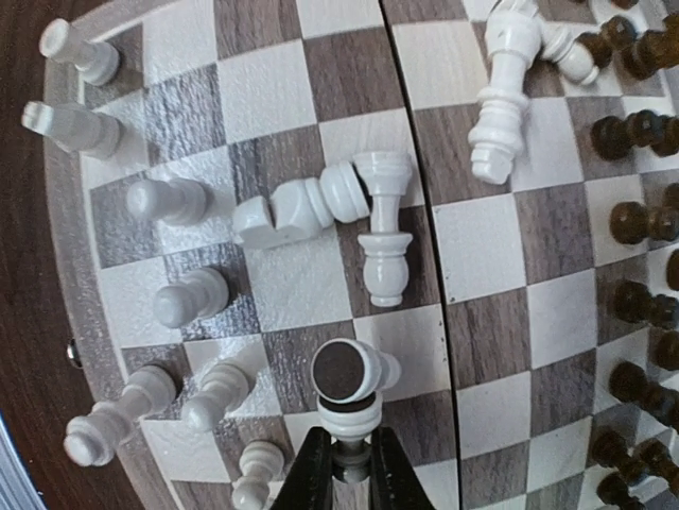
Relative to the camera, the surface at (373, 35) sits at a depth of 102 mm.
The Euclidean distance from the surface at (277, 287) to the surface at (86, 220) measures 80 mm.
The surface at (545, 202) has a depth from the camera of 105 mm.
The camera depth at the surface at (360, 49) is 103 mm.
The surface at (571, 469) has a depth from the camera of 113 mm.
The distance between the camera and the surface at (277, 287) comes out to 111 mm.
